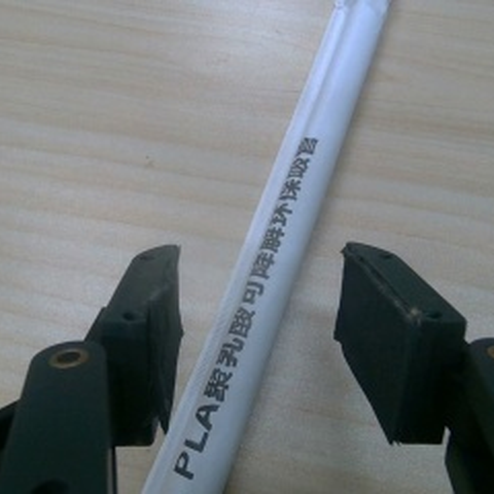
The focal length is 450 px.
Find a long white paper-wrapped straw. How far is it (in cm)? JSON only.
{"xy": [192, 468], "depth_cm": 10.9}
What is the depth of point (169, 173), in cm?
14.8
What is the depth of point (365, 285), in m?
0.085
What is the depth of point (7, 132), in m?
0.157
